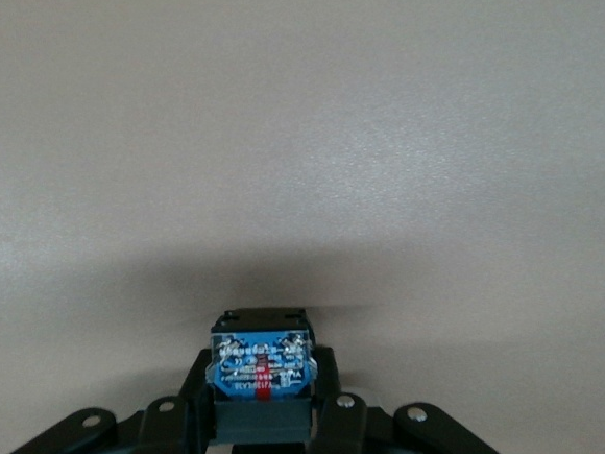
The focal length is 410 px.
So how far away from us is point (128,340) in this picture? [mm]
Roughly 161 millimeters
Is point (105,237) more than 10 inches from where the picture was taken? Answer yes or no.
No
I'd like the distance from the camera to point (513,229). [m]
Roughly 0.157 meters
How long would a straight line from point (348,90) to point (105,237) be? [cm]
Roughly 11.3 centimeters
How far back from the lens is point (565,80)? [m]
Roughly 0.156 meters
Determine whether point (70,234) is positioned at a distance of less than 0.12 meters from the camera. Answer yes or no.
No
